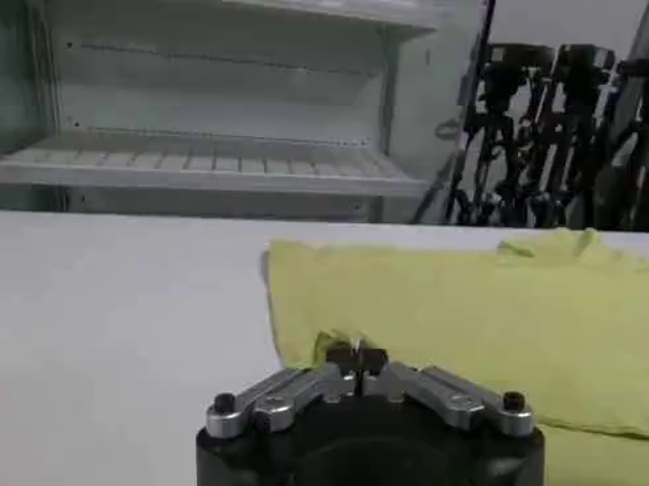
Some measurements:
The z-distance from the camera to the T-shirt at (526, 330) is 13.5 in.
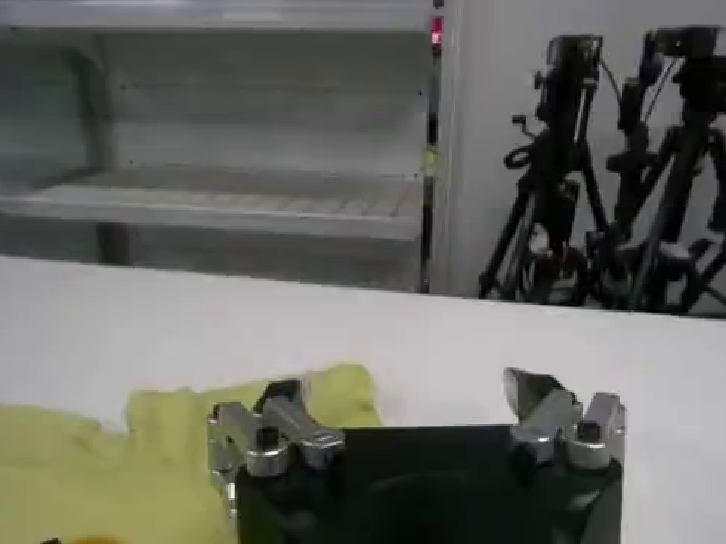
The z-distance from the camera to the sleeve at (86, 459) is 10.8 in.
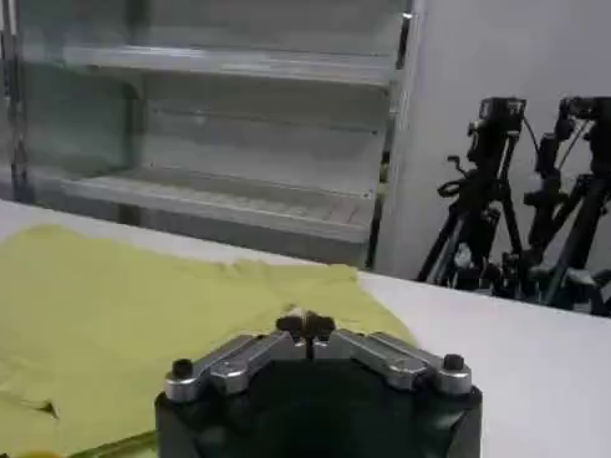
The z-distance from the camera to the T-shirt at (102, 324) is 13.6 in.
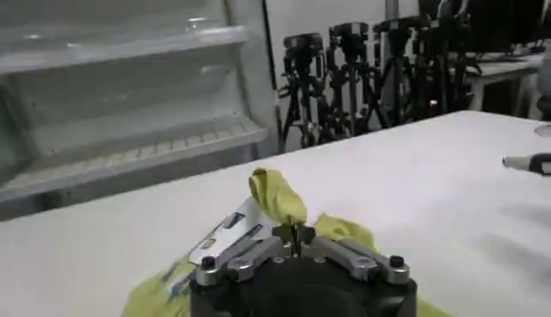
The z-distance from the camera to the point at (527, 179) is 16.5 in.
